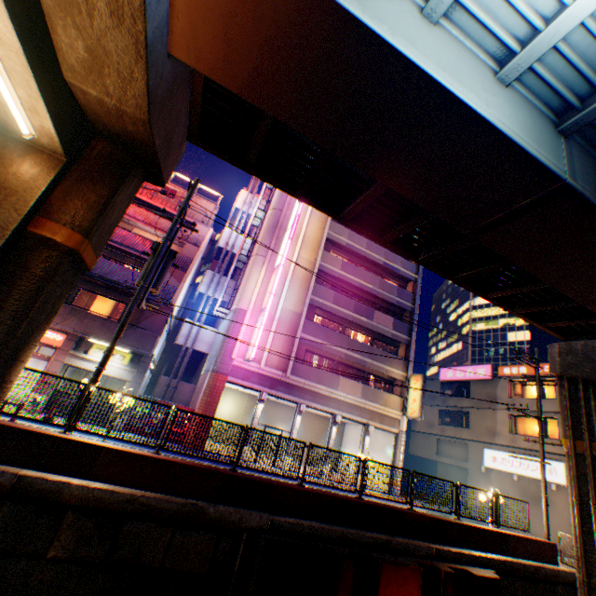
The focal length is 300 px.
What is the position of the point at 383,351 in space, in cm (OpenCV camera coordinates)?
(701, 440, 2450)

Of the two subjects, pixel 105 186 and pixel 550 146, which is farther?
pixel 105 186

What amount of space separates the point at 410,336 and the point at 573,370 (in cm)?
1326

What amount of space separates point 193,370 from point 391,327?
18.6 meters

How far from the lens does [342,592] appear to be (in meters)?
7.83

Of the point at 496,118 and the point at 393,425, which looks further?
the point at 393,425

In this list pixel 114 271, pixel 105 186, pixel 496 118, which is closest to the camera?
pixel 496 118

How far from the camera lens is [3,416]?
13156mm

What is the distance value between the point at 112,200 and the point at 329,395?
1862cm

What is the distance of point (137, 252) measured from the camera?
20.2 m

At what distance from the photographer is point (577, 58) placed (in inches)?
200

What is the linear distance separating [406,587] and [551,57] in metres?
13.0

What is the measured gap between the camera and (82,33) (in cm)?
440

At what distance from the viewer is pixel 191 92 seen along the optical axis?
286 inches

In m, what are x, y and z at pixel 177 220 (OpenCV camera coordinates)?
(-4.21, -2.72, 10.41)

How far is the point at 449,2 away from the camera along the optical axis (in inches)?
182

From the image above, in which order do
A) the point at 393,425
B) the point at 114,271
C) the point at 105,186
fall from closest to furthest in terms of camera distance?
the point at 105,186
the point at 114,271
the point at 393,425

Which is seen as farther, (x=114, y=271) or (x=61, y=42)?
(x=114, y=271)

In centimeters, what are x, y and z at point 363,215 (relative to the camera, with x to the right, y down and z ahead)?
(223, -280, 1011)

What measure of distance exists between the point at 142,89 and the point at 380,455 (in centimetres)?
2645

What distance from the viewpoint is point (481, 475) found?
2622cm

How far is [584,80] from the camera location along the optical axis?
5.36 metres

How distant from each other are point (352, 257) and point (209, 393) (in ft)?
55.8
